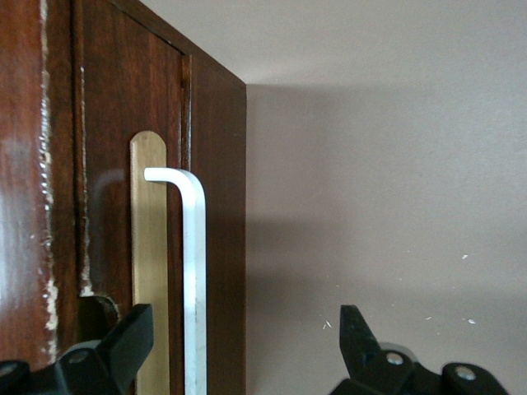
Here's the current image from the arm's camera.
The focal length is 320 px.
**Question:** Relative move from jaws to the white loop handle at pixel (194, 271)?
A. 0.027 m to the left; 0.024 m up; 0.007 m forward B. 0.027 m to the right; 0.024 m down; 0.007 m forward C. 0.027 m to the left; 0.024 m down; 0.007 m forward D. 0.027 m to the right; 0.024 m up; 0.007 m forward
**Answer:** A.

